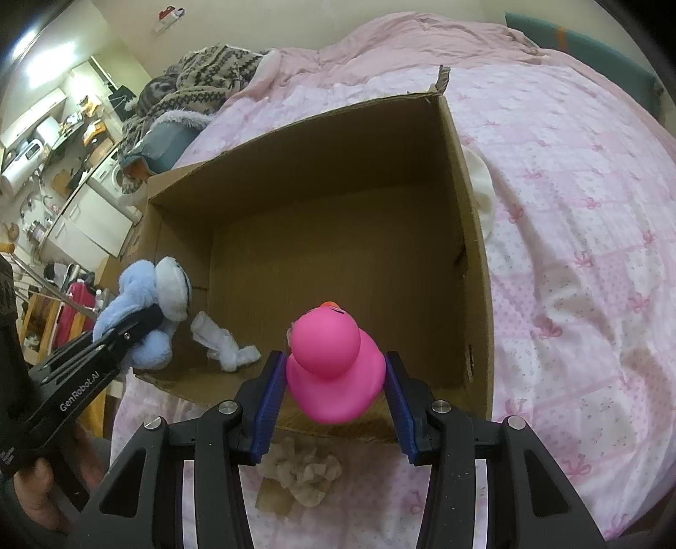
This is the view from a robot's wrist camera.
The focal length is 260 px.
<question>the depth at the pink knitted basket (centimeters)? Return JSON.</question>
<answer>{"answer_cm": null}</answer>
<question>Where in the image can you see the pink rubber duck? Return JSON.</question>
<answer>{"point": [334, 363]}</answer>
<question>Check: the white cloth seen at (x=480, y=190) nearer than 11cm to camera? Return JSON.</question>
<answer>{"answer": false}</answer>
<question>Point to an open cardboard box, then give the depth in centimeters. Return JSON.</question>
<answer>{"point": [473, 237], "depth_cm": 10.4}</answer>
